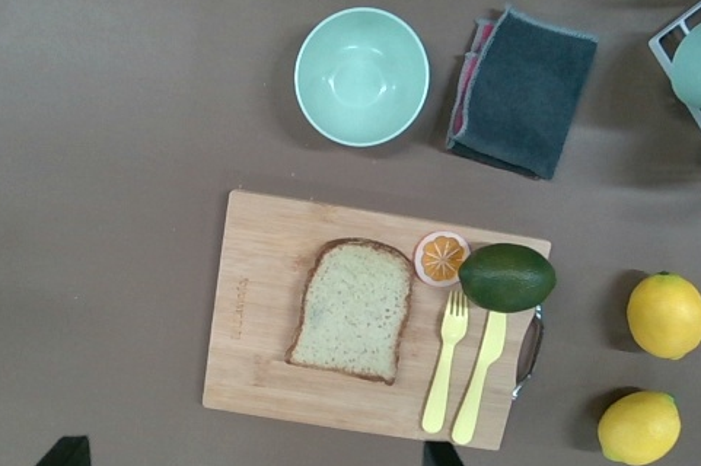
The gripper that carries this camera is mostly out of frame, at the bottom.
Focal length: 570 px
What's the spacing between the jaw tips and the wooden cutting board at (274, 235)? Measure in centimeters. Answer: 41.1cm.
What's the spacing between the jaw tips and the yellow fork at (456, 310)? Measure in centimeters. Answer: 44.1cm.
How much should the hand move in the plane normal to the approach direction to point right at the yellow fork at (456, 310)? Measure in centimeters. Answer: Right 17.4cm, then down 5.0cm.
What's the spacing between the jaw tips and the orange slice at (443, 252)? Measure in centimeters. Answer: 43.3cm.
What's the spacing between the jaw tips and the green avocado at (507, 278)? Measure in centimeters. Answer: 40.3cm.
